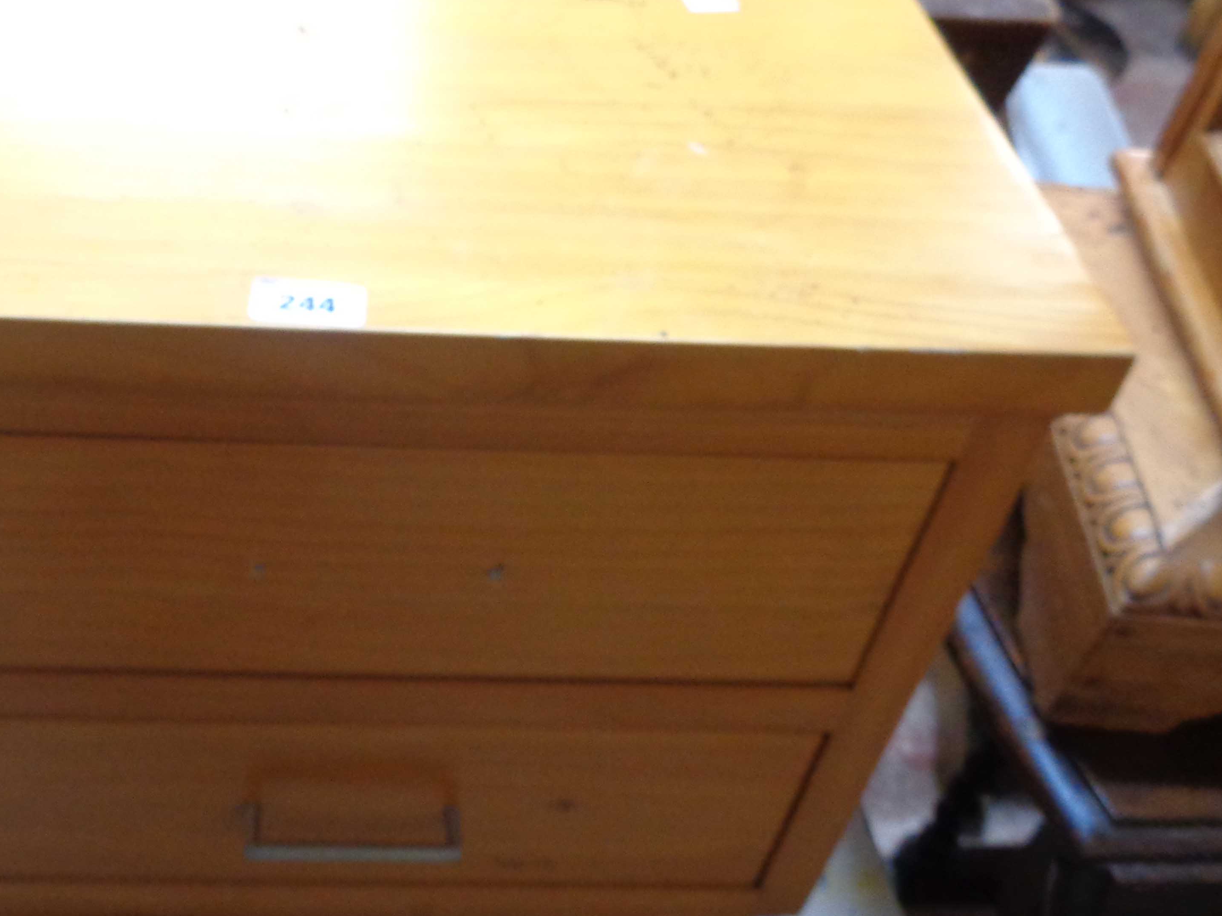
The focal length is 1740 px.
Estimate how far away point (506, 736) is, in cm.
78.5
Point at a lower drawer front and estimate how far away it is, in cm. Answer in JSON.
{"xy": [335, 803], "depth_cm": 80.3}
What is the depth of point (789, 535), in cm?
69.8
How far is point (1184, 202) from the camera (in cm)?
92.9
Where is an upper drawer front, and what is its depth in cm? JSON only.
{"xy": [357, 555], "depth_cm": 70.0}
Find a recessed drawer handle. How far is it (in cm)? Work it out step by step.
Pixel: (355, 852)
Endpoints: (246, 845), (460, 850)
Size in pixels = √((460 − 246)² + (850 − 845)²) = 214 px
Real size ≈ 9.9 cm
Distance = focal length × real size ÷ size in pixels = 1740 × 9.9 ÷ 214 = 80.5 cm
